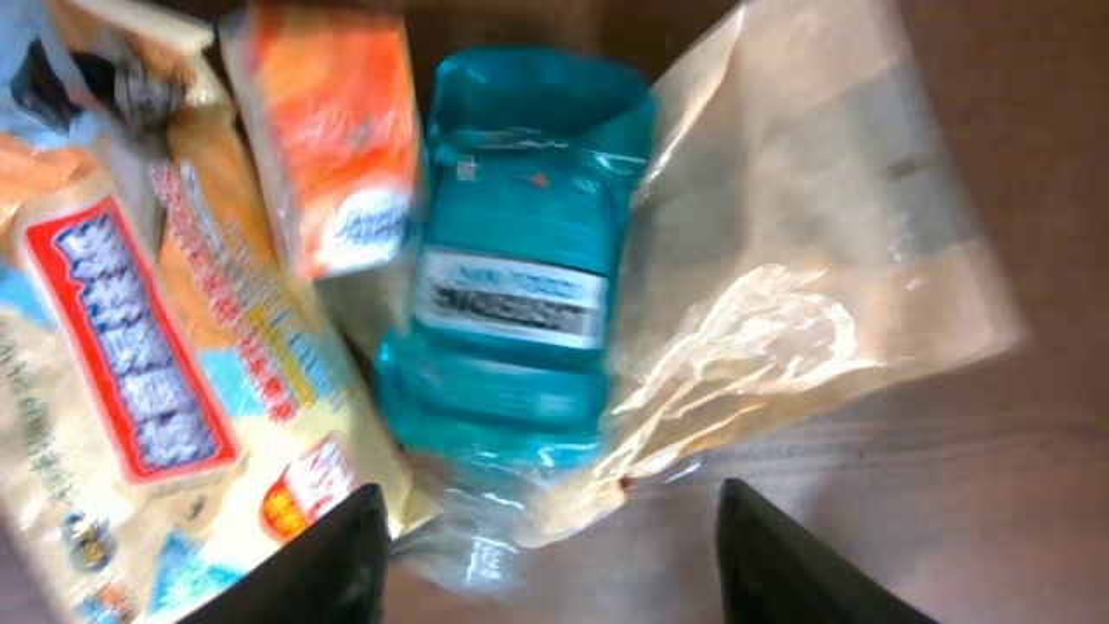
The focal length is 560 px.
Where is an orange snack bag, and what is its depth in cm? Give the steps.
Pixel: (317, 58)
Edges: (255, 148), (415, 116)
Apparent size = sqrt((415 - 255)**2 + (148 - 116)**2) = 163 px
Physical size ~ 4.6 cm
Depth = focal length * physical size / apparent size = 560 * 4.6 / 163 = 15.8 cm
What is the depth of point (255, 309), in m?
0.17
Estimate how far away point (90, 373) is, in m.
0.17
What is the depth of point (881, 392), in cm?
29.8
